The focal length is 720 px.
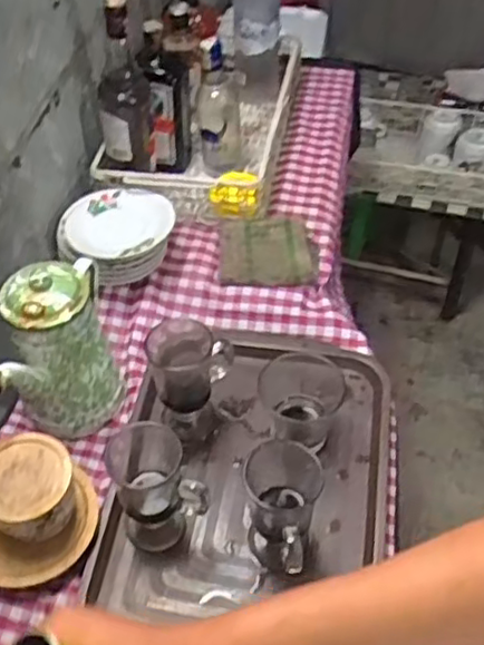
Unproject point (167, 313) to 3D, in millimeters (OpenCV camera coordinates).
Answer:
(-103, -11, 977)

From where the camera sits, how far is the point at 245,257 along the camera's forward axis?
1005 mm

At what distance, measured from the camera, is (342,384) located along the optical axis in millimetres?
912

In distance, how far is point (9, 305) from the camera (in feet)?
2.453

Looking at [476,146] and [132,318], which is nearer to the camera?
[132,318]

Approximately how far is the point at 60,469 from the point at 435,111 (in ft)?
4.469

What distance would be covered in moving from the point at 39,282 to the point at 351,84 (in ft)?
2.523

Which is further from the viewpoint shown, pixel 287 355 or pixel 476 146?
pixel 476 146

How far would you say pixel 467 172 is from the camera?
165.9 centimetres

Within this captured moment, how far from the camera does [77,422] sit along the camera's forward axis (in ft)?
2.765

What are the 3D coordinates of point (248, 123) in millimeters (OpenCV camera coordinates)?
(8, -342, 1256)

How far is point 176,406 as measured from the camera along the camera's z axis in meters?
0.817

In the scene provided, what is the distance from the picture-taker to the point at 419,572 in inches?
15.76

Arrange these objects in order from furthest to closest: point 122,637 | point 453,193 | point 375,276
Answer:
1. point 375,276
2. point 453,193
3. point 122,637

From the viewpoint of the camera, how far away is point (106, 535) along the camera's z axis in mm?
721

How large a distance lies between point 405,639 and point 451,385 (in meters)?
1.531

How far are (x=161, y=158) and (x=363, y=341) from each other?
424mm

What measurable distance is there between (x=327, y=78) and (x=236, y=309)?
1.771 ft

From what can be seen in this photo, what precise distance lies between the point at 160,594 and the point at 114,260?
42.2 centimetres

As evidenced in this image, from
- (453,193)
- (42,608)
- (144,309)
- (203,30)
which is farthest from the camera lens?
(453,193)

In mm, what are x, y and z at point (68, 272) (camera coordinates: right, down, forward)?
(-188, -54, 762)

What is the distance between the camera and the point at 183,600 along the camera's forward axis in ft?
2.399

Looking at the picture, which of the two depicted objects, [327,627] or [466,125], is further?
[466,125]
